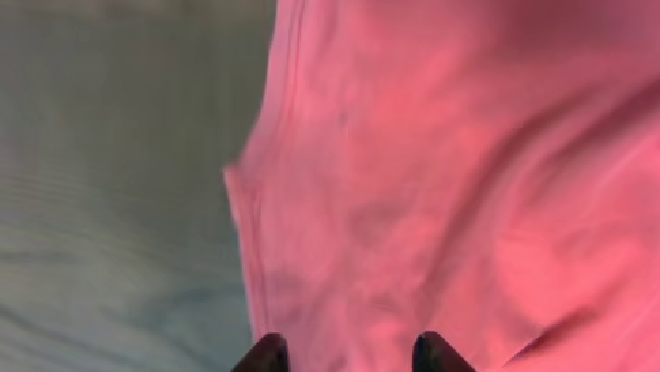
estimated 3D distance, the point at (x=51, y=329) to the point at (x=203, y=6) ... 271 mm.
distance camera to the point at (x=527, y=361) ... 246 mm.
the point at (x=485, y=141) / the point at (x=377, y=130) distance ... 62 mm.
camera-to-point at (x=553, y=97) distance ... 234 mm.
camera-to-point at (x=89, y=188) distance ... 330 mm.
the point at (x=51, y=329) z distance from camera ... 350 mm.
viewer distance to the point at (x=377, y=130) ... 264 mm.
